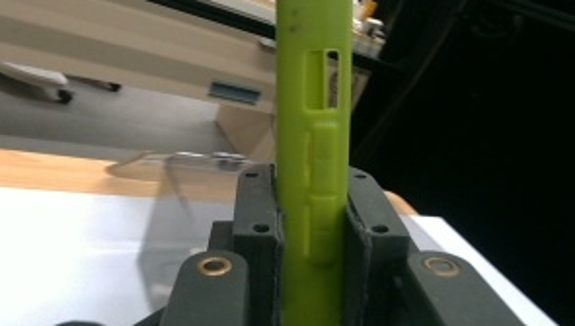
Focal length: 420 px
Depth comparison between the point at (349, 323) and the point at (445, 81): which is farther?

The point at (445, 81).

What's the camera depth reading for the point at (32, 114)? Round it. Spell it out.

One hundred sixty-three centimetres.

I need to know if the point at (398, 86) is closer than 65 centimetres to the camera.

No.

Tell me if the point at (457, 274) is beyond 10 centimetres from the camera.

No.

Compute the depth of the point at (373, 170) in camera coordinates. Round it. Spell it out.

One hundred sixty-nine centimetres.

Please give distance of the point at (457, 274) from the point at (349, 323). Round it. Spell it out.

Three centimetres.

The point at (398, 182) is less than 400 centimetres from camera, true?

Yes.

